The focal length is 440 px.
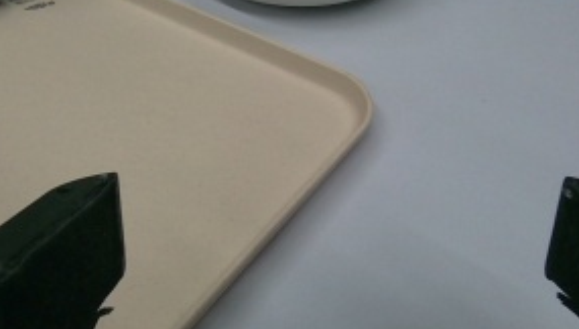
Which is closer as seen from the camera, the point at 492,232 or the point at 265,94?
the point at 492,232

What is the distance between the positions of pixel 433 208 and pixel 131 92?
171 mm

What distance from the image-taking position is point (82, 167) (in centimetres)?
20.9

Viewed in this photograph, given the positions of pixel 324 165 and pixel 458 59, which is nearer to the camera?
pixel 324 165

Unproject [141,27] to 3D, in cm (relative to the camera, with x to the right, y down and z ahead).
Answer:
(-9.9, -9.1, 29.1)

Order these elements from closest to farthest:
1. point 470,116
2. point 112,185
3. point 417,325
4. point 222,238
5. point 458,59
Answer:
point 112,185
point 417,325
point 222,238
point 470,116
point 458,59

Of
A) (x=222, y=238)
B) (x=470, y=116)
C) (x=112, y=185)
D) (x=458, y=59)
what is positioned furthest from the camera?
(x=458, y=59)

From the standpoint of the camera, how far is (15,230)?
0.220 feet

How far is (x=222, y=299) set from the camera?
17.0cm

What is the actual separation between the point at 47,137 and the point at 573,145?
0.882ft

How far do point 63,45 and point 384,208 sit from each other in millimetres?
222

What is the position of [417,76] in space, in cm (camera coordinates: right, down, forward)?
(7.7, -5.3, 26.3)

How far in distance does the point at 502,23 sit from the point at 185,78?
21.9 centimetres

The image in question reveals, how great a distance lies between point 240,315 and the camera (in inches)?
6.54

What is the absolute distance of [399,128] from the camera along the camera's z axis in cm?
23.3

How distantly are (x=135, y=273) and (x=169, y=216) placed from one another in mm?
28

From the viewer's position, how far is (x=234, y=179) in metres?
0.21

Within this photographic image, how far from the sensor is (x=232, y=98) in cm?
24.3

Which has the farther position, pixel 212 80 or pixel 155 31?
pixel 155 31

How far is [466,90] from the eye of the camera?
25.5cm

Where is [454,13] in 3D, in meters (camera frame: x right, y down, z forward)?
(0.117, -0.108, 0.311)

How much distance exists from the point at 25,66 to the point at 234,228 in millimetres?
176

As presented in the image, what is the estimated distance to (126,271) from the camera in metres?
0.17
